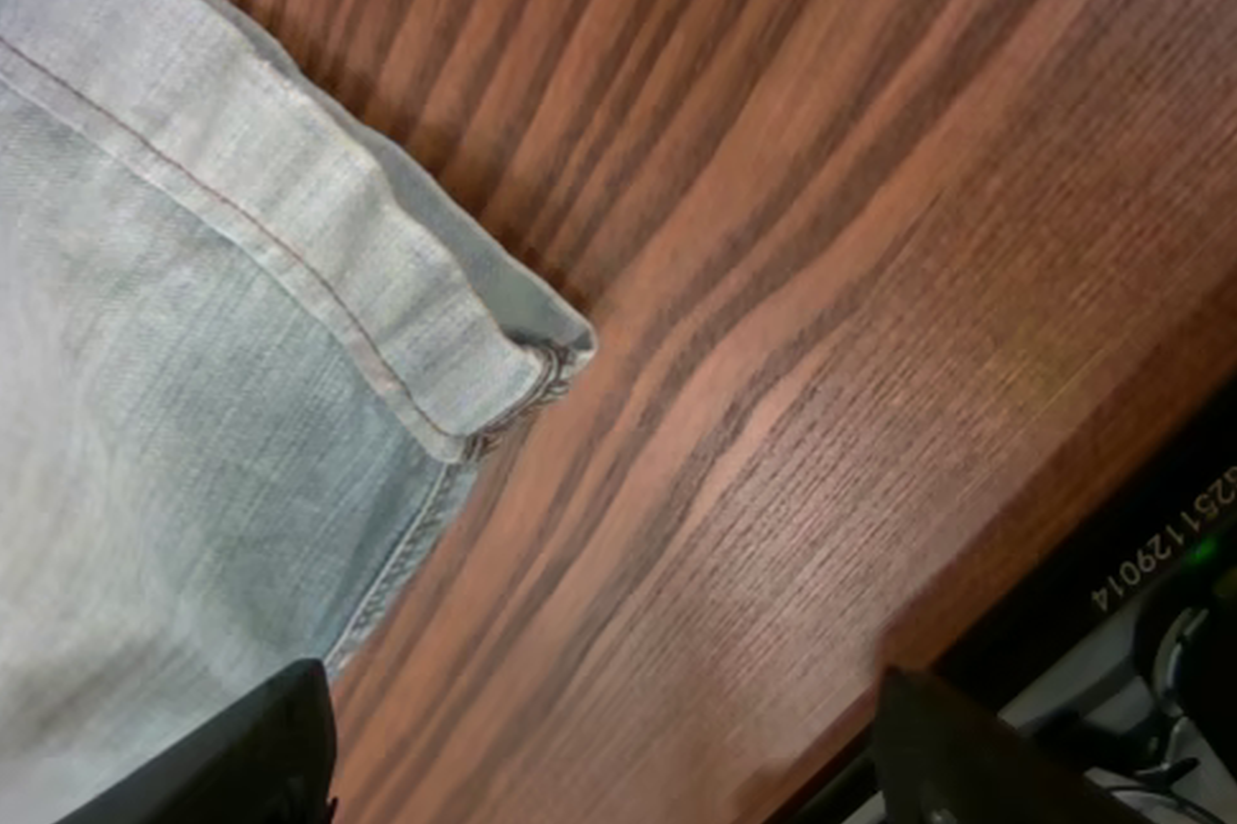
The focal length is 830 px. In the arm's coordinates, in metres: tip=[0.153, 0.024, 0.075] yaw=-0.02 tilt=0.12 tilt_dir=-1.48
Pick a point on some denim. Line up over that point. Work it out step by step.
Denim: at (184, 345)
Spot straight below the gripper: (618, 338)
Offset right in the image ≈ -0.085 m
Offset up in the image ≈ 0.003 m
Image right, in the arm's axes = (cos(yaw), sin(yaw)) = (cos(-0.02), sin(-0.02)) = (1.000, -0.020)
Image up, in the arm's axes = (-sin(yaw), cos(yaw)) = (0.020, 1.000)
Move = offset right × image right + offset up × image up = -0.085 × (1.000, -0.020) + 0.003 × (0.020, 1.000) = (-0.085, 0.005) m
Target = tip + move = (0.153, 0.024) + (-0.085, 0.005) = (0.068, 0.029) m
Length of the move = √((-0.085)² + 0.005²) = 0.085 m
Lined up already (within 0.02 m)? 0.085 ≥ 0.02, so no
